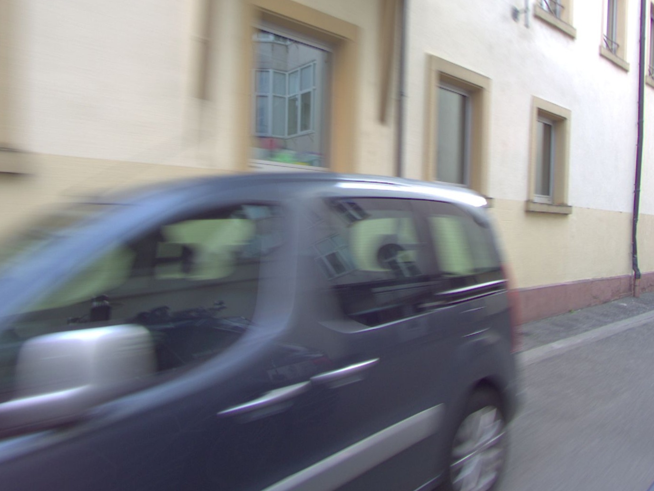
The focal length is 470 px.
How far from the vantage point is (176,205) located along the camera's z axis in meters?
1.40

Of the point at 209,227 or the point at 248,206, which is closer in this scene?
the point at 209,227

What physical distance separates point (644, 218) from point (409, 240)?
36.0 ft

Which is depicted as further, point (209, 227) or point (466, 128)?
point (466, 128)

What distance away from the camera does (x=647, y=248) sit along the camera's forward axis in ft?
36.4

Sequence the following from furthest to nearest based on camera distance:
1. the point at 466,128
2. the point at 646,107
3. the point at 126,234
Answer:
the point at 646,107 > the point at 466,128 > the point at 126,234

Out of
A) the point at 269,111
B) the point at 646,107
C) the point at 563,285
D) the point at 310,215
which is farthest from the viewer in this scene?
the point at 646,107

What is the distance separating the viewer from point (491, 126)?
660 cm

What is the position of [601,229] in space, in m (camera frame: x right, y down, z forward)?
(5.31, -0.31, 9.37)

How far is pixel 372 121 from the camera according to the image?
5169mm

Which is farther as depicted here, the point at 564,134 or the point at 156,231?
the point at 564,134

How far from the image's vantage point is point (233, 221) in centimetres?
168

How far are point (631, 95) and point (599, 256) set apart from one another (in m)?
3.50

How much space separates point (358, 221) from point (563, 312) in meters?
7.33

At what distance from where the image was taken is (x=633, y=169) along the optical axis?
10360 mm

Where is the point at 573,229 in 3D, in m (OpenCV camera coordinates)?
(4.34, -0.28, 8.53)

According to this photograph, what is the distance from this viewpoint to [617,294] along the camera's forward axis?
995cm

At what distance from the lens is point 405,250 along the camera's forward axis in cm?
260

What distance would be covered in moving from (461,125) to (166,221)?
600 cm

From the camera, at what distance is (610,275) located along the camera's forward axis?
9.64 metres

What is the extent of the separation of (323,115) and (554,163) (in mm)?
5128

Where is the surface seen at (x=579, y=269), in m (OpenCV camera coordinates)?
(4.54, 0.41, 8.77)

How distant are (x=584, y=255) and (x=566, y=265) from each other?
0.79 meters
